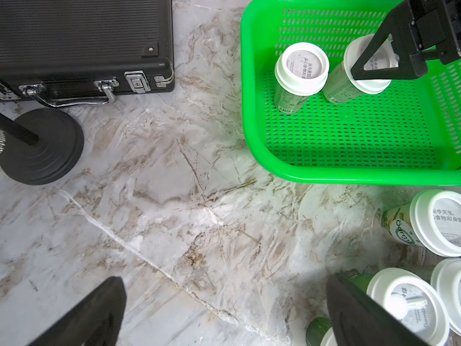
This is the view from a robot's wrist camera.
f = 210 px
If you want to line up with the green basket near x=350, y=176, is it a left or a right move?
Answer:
Right
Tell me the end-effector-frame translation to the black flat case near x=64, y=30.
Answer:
Left by 23.3 centimeters / up by 11.4 centimeters / forward by 29.5 centimeters
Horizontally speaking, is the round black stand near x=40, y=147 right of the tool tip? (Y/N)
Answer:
N
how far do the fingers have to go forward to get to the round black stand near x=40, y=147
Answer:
21.4 centimeters
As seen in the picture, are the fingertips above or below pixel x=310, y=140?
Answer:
Below
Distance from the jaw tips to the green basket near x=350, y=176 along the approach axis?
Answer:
12.6 centimeters
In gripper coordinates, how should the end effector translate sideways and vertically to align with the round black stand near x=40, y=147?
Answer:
Left by 26.1 centimeters / down by 2.5 centimeters
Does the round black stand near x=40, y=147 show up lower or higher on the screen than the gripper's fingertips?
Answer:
Higher
